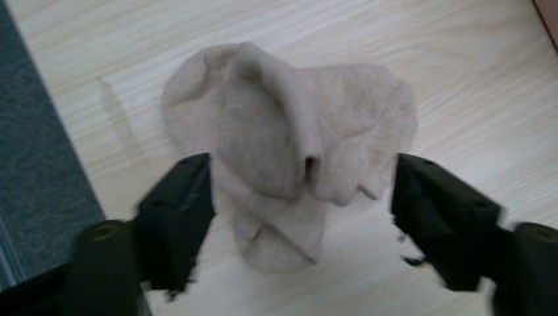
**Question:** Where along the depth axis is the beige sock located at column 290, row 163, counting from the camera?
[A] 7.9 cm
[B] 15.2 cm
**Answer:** B

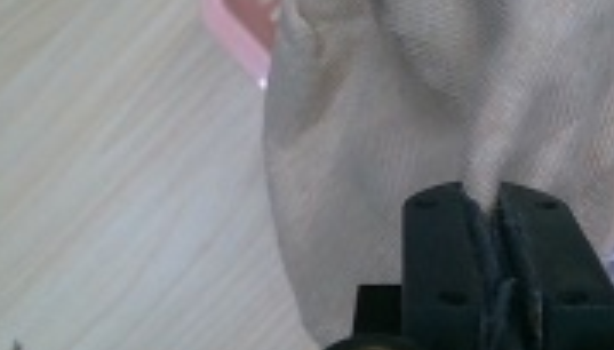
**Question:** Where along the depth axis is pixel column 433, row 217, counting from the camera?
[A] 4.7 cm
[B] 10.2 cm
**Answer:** B

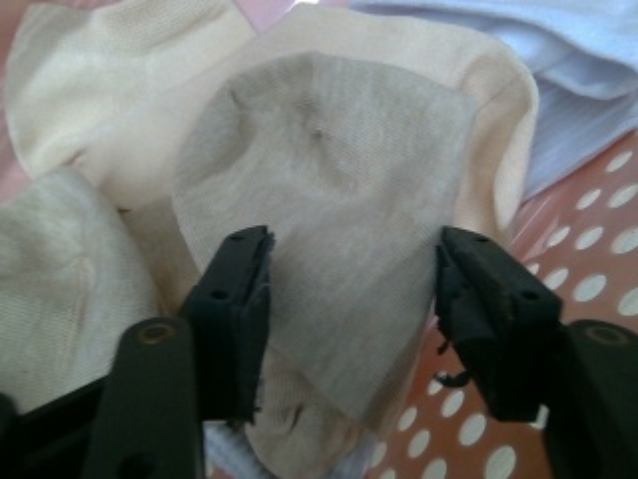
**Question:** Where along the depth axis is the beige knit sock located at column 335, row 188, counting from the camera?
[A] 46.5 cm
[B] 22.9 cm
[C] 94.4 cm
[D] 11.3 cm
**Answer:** D

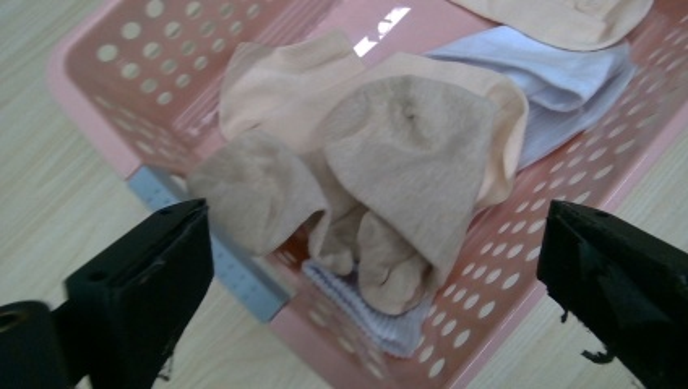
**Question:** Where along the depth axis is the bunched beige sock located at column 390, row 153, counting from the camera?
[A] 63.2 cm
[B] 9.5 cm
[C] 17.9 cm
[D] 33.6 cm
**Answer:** C

